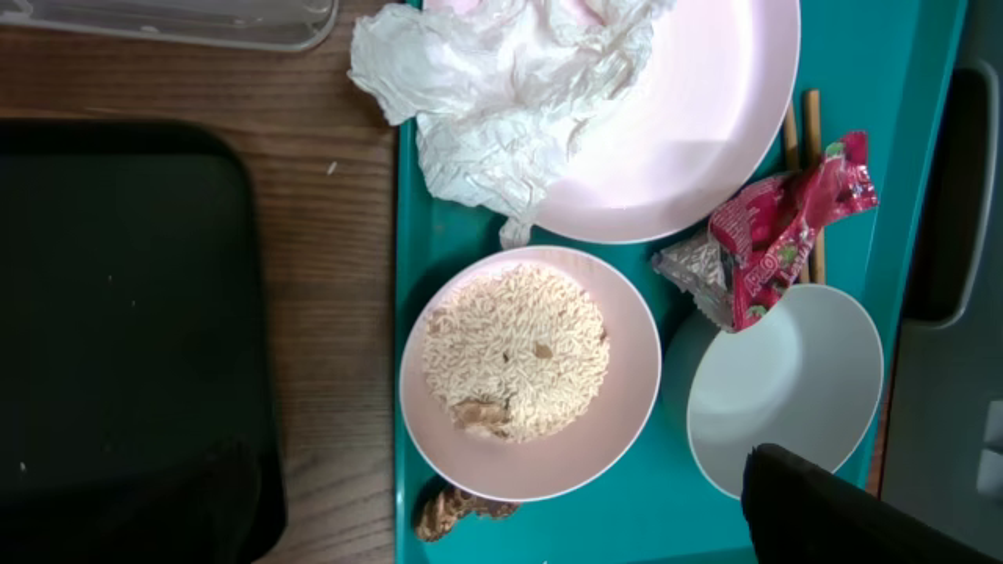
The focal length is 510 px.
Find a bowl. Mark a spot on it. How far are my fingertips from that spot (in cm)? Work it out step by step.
Where the fingertips would meet: at (497, 463), depth ≈ 9.5 cm
Bowl: at (530, 470), depth ≈ 24.8 cm
Forward = object depth - fingertip depth = 24.8 - 9.5 = 15.3 cm
Right of the fingertips ≈ 1.5 cm
Down from the fingertips ≈ 5.8 cm
Distance = √(forward² + right² + down²) = √(15.3² + 1.5² + 5.8²) = 16.4 cm
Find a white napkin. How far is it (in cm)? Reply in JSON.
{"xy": [503, 72], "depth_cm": 22.7}
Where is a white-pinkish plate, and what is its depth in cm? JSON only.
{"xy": [674, 151], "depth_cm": 26.4}
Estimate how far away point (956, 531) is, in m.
0.313
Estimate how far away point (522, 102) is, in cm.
22.1
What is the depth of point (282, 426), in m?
0.254
